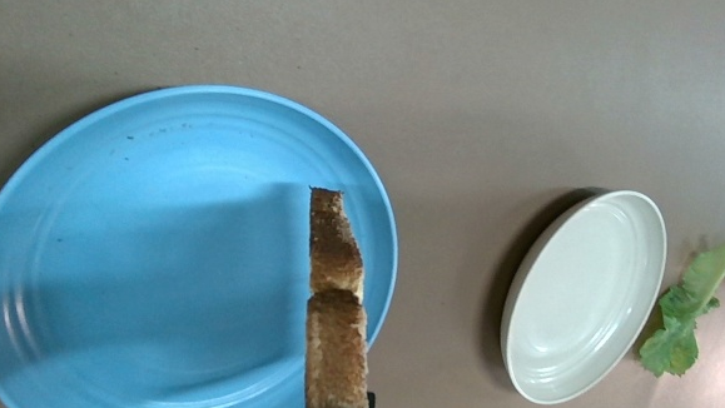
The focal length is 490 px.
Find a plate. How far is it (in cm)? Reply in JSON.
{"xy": [585, 288], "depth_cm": 43.9}
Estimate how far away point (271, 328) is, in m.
0.275
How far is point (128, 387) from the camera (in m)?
0.242
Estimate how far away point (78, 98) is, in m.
0.204
